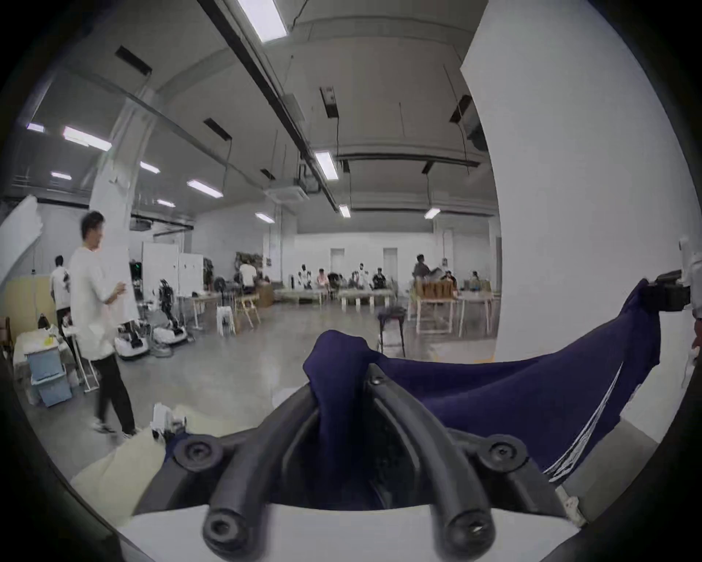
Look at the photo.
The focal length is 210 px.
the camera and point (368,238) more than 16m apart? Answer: nope
